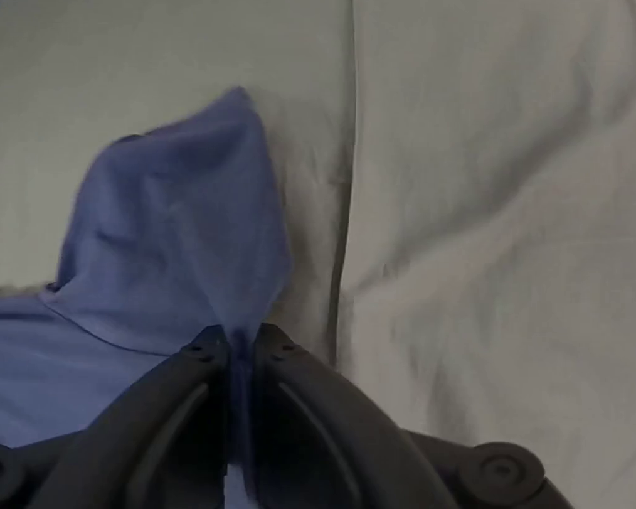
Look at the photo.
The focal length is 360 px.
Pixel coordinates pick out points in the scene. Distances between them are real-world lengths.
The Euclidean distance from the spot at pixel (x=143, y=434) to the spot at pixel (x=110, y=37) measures 15.6 in.
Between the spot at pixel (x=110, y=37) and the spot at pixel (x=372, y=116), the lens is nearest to the spot at pixel (x=372, y=116).
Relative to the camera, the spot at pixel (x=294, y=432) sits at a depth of 3.1 in.
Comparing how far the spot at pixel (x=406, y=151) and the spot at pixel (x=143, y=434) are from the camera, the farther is the spot at pixel (x=406, y=151).
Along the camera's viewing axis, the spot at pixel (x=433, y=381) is 7.0 in out.
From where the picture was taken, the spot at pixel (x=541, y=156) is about 7.7 in away.
